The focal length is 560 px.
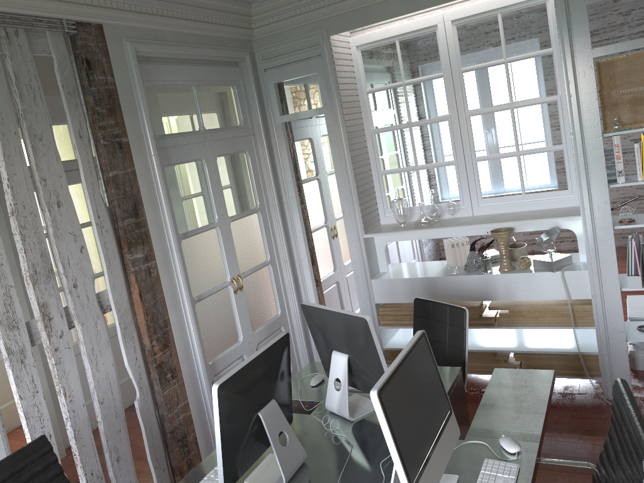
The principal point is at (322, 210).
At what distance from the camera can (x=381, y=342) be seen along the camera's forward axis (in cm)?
425

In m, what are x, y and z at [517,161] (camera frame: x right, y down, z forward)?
(1.36, -0.34, 3.86)

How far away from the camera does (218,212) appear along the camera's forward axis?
3771 millimetres

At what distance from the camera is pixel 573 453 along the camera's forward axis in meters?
3.10

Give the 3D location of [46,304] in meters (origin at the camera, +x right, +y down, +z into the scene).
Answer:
(-1.29, 0.44, 2.61)

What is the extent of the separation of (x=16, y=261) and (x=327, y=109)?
253 cm

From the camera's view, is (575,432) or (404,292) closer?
(575,432)

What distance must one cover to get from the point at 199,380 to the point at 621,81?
310 cm

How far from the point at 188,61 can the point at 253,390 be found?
241 centimetres

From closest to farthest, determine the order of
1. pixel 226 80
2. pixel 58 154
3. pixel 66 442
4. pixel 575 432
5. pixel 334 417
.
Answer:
1. pixel 334 417
2. pixel 58 154
3. pixel 575 432
4. pixel 226 80
5. pixel 66 442

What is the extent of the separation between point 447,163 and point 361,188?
0.66 metres

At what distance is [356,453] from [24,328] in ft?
5.13

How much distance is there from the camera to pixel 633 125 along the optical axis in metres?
3.33

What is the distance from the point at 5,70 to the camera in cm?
403

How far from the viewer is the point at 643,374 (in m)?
3.79

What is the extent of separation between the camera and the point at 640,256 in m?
3.49

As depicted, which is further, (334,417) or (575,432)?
(575,432)

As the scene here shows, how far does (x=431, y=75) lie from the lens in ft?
13.2

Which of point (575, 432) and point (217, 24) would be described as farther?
point (217, 24)

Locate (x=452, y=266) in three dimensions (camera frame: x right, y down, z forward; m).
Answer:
(0.96, 0.41, 4.11)

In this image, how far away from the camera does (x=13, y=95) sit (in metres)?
2.58

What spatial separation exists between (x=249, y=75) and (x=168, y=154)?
1074mm

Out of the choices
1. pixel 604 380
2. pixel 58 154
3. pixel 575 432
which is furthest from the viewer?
pixel 604 380
